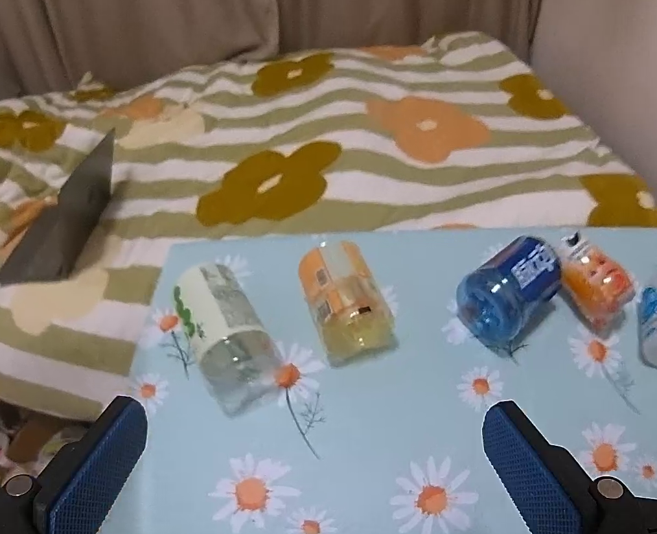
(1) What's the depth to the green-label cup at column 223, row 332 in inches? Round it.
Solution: 11
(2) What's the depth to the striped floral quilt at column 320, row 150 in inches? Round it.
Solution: 32
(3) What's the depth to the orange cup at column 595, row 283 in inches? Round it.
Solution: 12
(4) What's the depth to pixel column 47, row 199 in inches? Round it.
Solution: 34
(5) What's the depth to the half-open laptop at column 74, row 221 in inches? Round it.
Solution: 26
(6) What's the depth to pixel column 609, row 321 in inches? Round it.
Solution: 13
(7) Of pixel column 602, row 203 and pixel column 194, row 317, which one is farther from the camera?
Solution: pixel column 602, row 203
